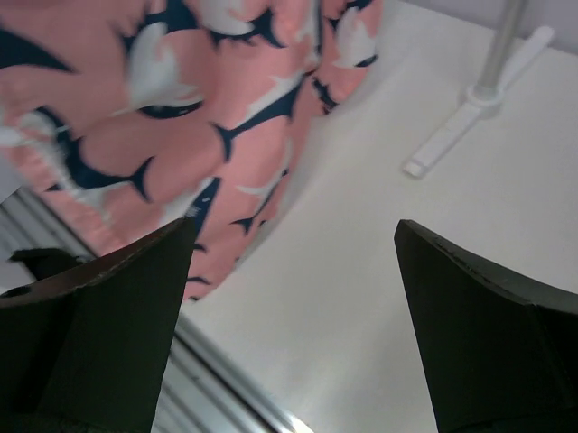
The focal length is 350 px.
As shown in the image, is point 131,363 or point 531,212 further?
point 531,212

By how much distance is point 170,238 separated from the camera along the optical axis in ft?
0.387

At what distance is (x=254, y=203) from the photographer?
0.413 metres

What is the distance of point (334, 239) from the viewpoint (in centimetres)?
51.7

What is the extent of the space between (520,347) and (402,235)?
0.074 metres

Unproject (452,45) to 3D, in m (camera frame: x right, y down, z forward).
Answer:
(0.307, -0.304, 0.655)

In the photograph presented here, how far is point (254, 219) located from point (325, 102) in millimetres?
247

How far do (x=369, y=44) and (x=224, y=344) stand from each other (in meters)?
0.483

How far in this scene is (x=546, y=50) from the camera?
0.598m

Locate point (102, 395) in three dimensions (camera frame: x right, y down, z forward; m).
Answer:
(-0.045, 0.046, 0.080)

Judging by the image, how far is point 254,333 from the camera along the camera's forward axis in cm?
46.1

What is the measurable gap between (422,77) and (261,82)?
0.391 meters

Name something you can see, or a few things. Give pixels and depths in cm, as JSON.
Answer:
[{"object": "shorts", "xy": [181, 108], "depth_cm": 31.7}]

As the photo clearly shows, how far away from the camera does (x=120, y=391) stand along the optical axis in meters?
0.088

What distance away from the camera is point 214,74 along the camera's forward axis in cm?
32.9

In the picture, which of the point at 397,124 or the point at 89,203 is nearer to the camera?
the point at 89,203

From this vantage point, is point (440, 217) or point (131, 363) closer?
point (131, 363)

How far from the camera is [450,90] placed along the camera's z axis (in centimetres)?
60.1
